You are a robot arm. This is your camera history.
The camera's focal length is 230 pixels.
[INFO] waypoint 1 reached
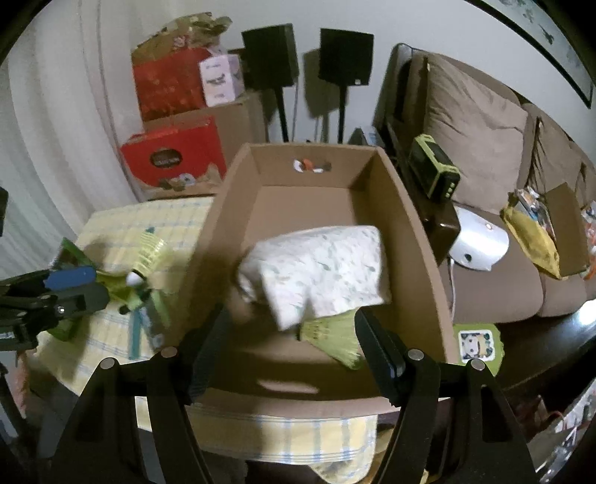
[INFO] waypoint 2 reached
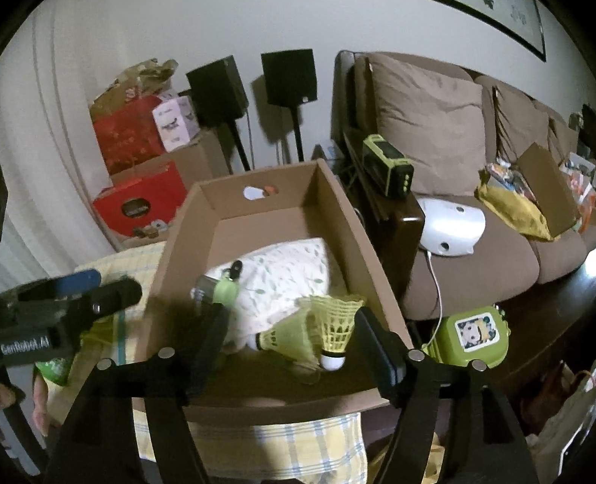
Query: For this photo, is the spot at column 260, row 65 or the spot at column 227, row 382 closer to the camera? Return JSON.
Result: {"estimate": "spot at column 227, row 382"}
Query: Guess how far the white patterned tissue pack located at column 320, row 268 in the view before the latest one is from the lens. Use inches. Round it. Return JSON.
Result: {"estimate_in": 8}
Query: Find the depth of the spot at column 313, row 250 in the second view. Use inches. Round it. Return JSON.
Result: {"estimate_in": 12}
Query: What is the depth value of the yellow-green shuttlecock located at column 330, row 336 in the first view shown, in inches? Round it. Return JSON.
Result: {"estimate_in": 8}
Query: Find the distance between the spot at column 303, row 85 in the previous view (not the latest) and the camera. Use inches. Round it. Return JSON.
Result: {"estimate_in": 32}
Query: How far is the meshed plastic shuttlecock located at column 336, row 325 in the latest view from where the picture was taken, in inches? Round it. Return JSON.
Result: {"estimate_in": 8}
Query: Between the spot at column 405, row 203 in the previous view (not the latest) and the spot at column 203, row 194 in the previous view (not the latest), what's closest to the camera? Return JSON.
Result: {"estimate": "spot at column 405, row 203 in the previous view (not the latest)"}
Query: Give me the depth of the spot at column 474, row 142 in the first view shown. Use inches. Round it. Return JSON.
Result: {"estimate_in": 21}
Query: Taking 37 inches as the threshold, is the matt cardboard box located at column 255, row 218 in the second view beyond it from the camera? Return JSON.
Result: {"estimate": false}
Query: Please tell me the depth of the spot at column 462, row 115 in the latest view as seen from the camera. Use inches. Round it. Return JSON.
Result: {"estimate_in": 25}
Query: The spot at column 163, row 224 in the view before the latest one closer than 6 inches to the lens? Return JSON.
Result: {"estimate": false}
